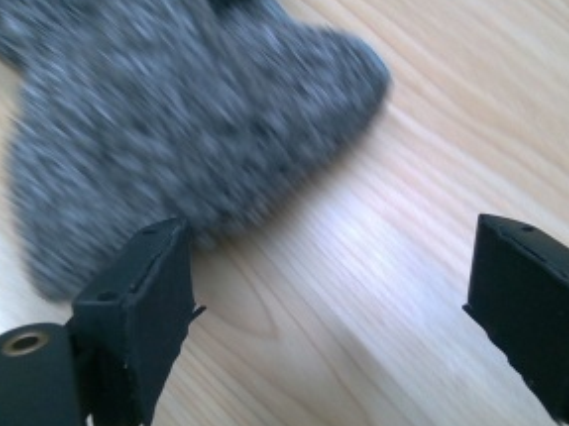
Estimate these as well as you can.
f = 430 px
| range to pixel column 70, row 153 | 11cm |
| closer to camera (the cloth located at column 173, row 113 vs pixel column 310, row 125) | the cloth located at column 173, row 113 |
| pixel column 42, row 52 camera range | 14cm |
| pixel column 117, row 325 distance from viewpoint | 6cm |
| larger camera distance pixel column 187, row 381 or pixel column 302, row 36 | pixel column 302, row 36 |
| line length pixel column 187, row 381 to the cloth located at column 173, row 113 | 8cm |
| est. distance pixel column 302, row 36 to pixel column 42, row 52 | 9cm |
| pixel column 151, row 46 camera depth | 12cm |
